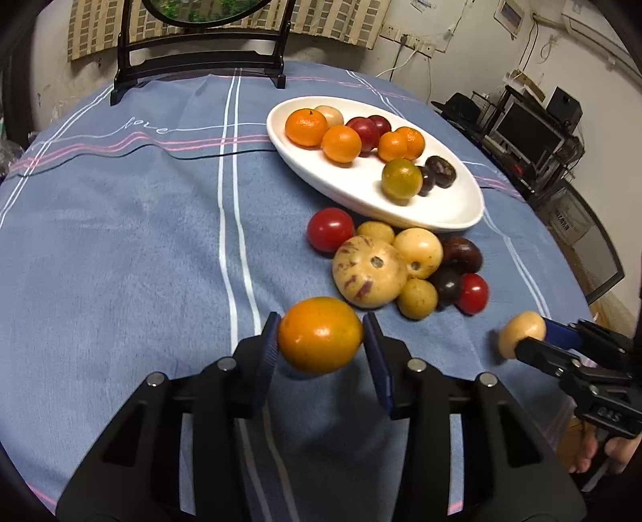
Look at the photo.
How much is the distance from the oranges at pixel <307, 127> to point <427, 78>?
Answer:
A string stretched from the oranges at pixel <307, 127> to point <427, 78> would measure 1326 mm.
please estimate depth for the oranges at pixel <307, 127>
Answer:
Relative to the camera, the oranges at pixel <307, 127> sits at a depth of 220 mm.
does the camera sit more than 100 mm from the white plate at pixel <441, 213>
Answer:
yes
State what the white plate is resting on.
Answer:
A table covered with a blue cloth
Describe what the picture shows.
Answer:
A black gripper holds an orange fruit above a blue cloth with a pile of colorful round produce and a white plate of more produce, while a second gripper at the right holds a pale yellowish one.
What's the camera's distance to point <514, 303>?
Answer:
From where the picture was taken, point <514, 303> is about 189 mm away.
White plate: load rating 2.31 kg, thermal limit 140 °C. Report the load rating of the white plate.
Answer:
The white plate's load rating is 2.31 kg.
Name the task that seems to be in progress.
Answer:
Sorting or moving round produce with grippers
